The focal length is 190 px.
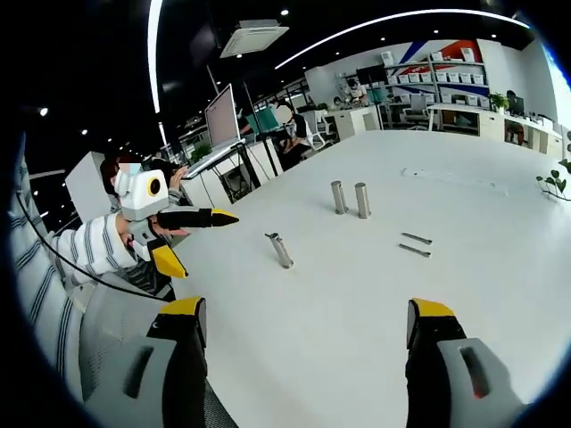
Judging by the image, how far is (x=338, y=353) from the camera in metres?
0.158

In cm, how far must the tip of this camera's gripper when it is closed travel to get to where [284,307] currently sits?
12.4

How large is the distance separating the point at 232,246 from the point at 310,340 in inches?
11.12

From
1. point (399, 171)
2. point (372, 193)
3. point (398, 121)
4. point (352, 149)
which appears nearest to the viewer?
point (372, 193)

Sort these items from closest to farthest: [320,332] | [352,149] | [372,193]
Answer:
[320,332], [372,193], [352,149]

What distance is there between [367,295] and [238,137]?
0.668 m

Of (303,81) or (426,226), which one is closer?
(426,226)

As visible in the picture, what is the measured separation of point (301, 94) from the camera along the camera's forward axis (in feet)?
17.270

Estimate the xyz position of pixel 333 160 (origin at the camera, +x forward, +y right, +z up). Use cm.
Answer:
(68.2, 13.5, 21.6)

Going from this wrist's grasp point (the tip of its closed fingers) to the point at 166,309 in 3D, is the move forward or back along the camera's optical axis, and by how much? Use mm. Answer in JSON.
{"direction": "back", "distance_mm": 50}

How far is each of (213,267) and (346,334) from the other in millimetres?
292

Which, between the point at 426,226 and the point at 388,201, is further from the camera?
the point at 388,201

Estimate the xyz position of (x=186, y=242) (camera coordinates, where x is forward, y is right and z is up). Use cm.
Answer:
(50.9, -34.3, -7.3)

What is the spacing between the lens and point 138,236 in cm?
17.2

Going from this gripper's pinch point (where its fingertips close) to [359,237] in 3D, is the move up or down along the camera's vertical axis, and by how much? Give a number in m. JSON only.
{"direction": "up", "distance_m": 0.030}

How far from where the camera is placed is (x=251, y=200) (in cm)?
60.5

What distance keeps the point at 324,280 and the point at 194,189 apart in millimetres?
2052

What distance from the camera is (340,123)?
325.6 centimetres

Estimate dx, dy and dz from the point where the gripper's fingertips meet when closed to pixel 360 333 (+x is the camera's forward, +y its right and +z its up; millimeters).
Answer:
(44, 65, -63)

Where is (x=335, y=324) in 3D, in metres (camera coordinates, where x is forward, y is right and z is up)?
(0.190, 0.044, -0.122)

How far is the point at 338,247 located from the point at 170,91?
491.2 cm

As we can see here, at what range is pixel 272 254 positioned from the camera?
0.337m

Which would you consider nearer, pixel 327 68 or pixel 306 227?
pixel 306 227

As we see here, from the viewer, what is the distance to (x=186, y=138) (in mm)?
4286

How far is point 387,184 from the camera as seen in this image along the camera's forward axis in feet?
1.361

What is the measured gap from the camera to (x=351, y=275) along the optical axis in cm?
24.2

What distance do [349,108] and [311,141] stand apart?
7.357 ft
